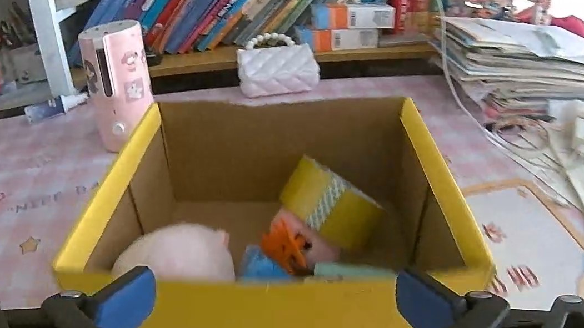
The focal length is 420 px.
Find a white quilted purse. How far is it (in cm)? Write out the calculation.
Location: (276, 70)
Opposite edges: (237, 68), (315, 58)
Size in pixels = √((315 − 237)² + (68 − 58)²) = 79 px
Real size ≈ 12.5 cm
Depth = focal length × real size ÷ size in pixels = 420 × 12.5 ÷ 79 = 66.5 cm
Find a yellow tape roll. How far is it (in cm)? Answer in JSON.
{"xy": [328, 205], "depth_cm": 31.7}
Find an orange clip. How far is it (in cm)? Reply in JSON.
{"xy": [285, 244], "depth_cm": 32.8}
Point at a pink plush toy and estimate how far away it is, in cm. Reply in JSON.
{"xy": [176, 250], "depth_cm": 27.4}
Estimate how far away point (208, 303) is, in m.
0.20
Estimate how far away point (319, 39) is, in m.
0.71
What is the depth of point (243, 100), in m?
0.66
